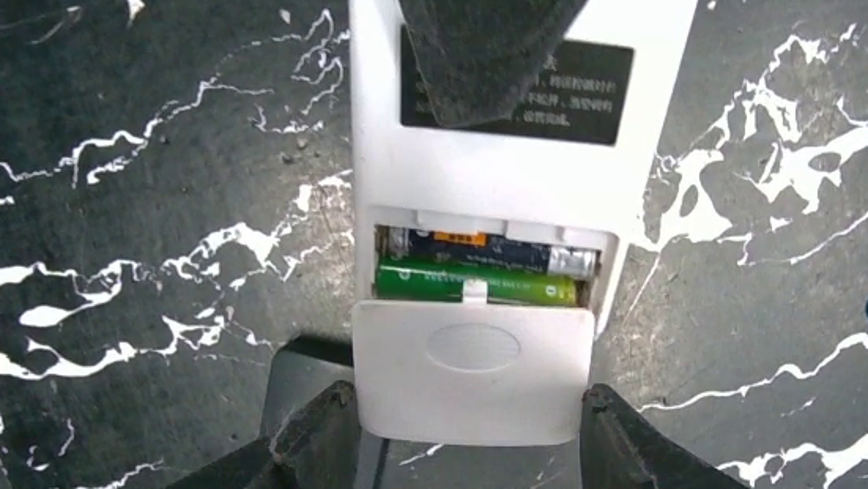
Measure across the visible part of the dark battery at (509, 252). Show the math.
Actual span: about 4.0 cm
Opposite edges: (390, 239), (597, 263)
Span in the image = sqrt((597 - 390)^2 + (263 - 239)^2) = 208 px
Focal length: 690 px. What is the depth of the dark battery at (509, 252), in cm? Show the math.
Distance = focal length * actual span / span in the image = 690 * 4.0 / 208 = 13.3 cm
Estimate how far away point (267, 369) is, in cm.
21.9
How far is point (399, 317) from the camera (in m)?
0.135
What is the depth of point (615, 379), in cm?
22.2
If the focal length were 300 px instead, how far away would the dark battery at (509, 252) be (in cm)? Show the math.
Distance = focal length * actual span / span in the image = 300 * 4.0 / 208 = 5.8 cm
